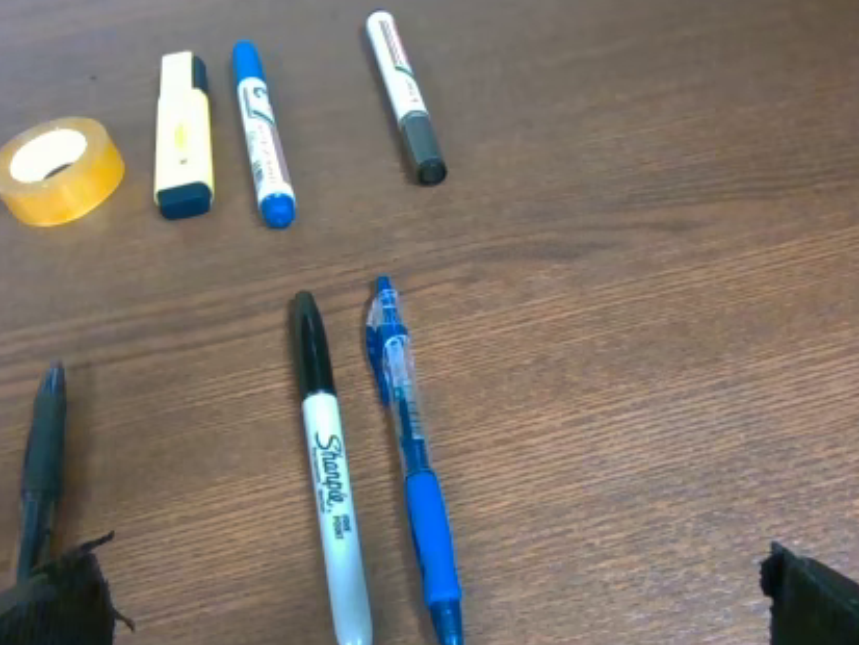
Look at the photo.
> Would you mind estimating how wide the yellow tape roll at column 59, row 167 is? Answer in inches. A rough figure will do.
2 inches
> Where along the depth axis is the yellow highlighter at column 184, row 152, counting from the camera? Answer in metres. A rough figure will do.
0.31 metres
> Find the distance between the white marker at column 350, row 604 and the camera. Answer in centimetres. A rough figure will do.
19 centimetres
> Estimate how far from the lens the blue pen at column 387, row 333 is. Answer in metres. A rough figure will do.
0.25 metres
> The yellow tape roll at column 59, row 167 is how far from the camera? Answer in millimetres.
309 millimetres
